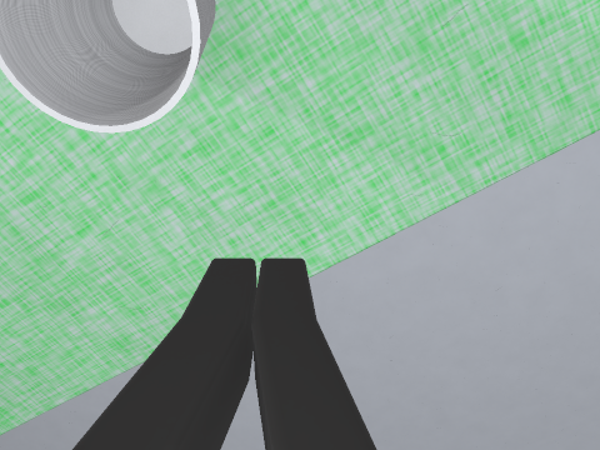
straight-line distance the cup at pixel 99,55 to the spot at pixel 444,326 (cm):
115
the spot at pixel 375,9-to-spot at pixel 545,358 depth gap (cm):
102
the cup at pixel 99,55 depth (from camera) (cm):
26
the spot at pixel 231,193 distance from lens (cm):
34
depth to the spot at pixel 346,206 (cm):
34
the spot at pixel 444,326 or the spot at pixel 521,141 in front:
spot at pixel 521,141
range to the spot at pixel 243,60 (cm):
30
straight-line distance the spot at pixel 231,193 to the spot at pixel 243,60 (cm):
8
